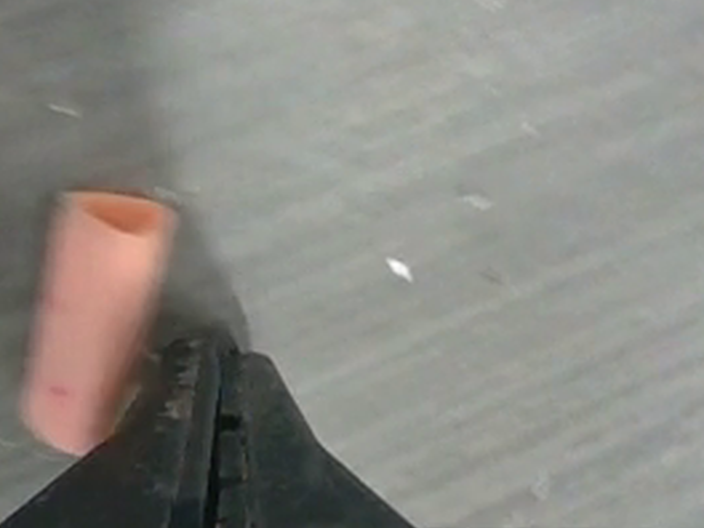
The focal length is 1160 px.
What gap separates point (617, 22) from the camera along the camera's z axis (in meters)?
0.151

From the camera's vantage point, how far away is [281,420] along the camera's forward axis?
0.116 metres

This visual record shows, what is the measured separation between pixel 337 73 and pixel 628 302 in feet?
0.199

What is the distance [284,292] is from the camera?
15.0cm

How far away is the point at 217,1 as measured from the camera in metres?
0.130

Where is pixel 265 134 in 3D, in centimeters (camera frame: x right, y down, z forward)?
(-1.1, -1.6, 14.0)

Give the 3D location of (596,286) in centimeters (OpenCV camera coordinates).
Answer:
(3.4, 0.3, 17.0)

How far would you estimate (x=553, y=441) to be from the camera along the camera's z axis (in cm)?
18.0

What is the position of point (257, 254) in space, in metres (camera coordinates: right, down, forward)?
(-0.012, -0.001, 0.146)

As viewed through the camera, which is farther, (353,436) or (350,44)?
(353,436)

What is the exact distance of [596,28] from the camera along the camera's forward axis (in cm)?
15.0

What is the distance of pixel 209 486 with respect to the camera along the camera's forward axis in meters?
0.100

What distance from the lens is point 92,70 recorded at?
0.419 ft

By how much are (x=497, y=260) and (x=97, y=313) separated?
56 millimetres

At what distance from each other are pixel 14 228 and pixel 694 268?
0.099m

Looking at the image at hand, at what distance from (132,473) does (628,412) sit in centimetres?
10.5

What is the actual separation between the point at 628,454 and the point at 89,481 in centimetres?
11.2

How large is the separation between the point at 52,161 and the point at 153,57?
0.017m

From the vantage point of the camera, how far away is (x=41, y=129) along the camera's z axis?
0.128 m
